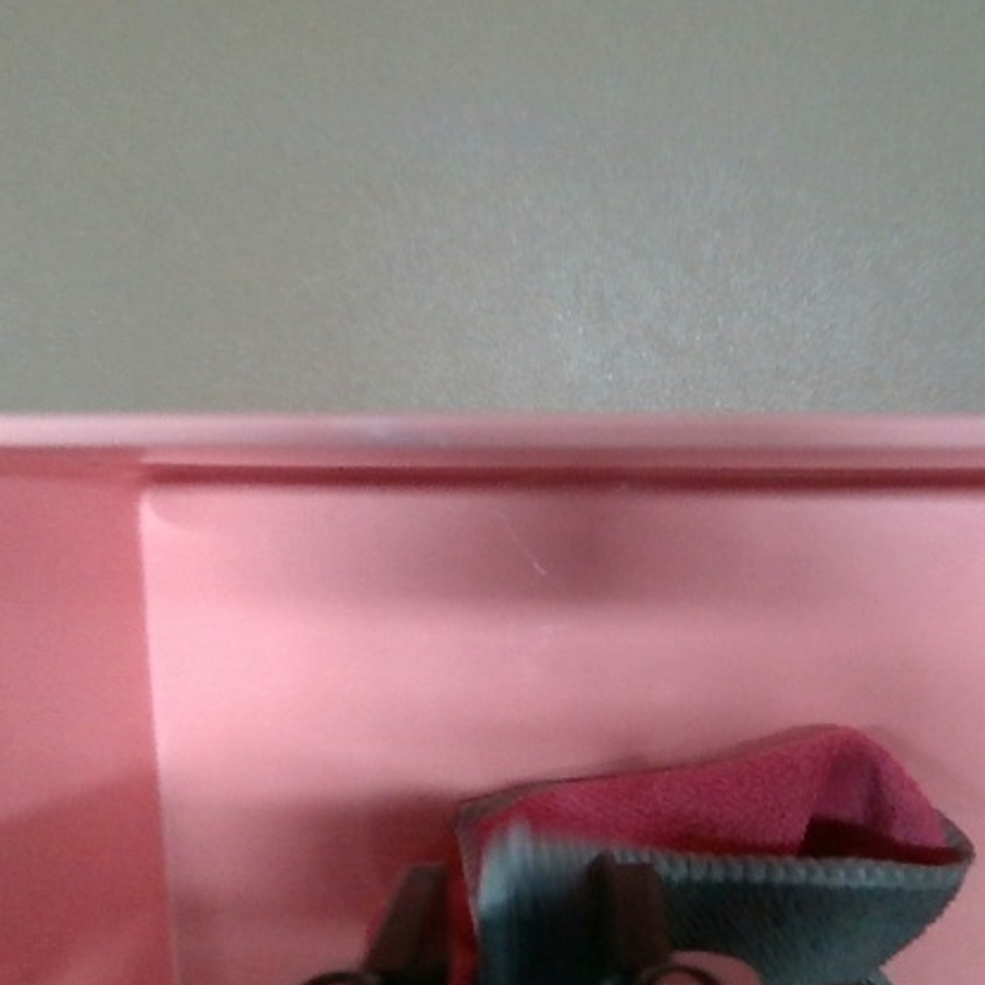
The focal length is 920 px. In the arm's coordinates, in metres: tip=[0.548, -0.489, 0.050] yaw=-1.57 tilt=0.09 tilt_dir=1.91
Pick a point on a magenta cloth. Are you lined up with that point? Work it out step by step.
Magenta cloth: at (779, 822)
Spot straight below the gripper: (530, 910)
Gap right in the picture ≈ 0.047 m
Gap up in the picture ≈ 0.006 m
Picture right, in the arm's axes = (cos(yaw), sin(yaw)) = (cos(-1.57), sin(-1.57)) = (0.001, -1.000)
Picture up, in the arm's axes = (-sin(yaw), cos(yaw)) = (1.000, 0.001)
Move = gap right * picture right + gap up * picture up = 0.047 * (0.001, -1.000) + 0.006 * (1.000, 0.001) = (0.006, -0.047) m
New position = tip + move = (0.548, -0.489) + (0.006, -0.047) = (0.554, -0.536) m
Distance to move = sqrt(0.006^2 + (-0.047)^2) = 0.047 m
Lined up (within 0.02 m)? 0.047 >= 0.02, so no
